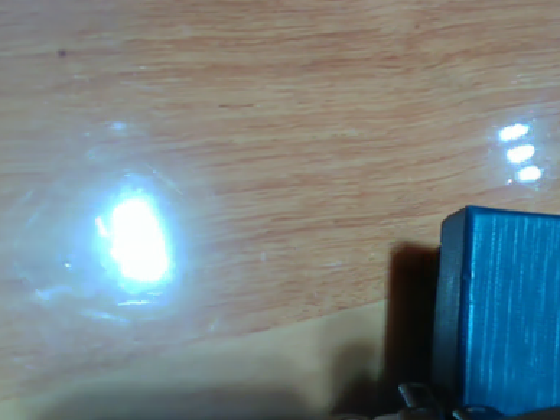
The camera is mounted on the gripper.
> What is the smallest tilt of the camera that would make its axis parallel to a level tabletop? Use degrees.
73
